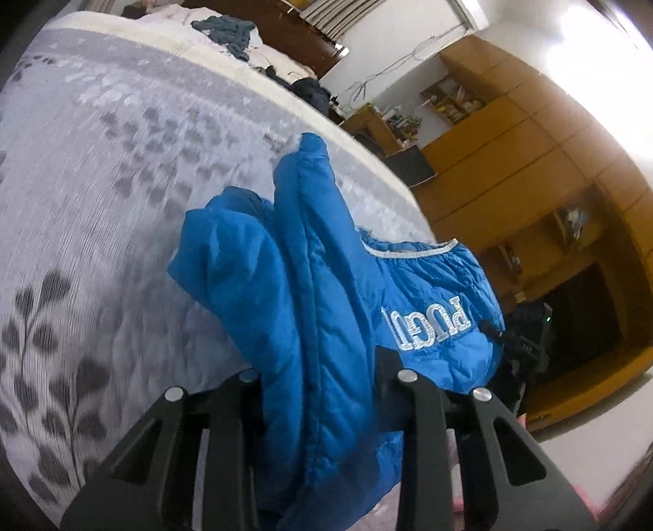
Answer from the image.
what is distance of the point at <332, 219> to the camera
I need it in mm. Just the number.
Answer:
98
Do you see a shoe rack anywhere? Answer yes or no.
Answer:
no
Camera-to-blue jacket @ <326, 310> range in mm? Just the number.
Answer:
83
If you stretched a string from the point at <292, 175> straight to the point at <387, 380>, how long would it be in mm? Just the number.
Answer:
93
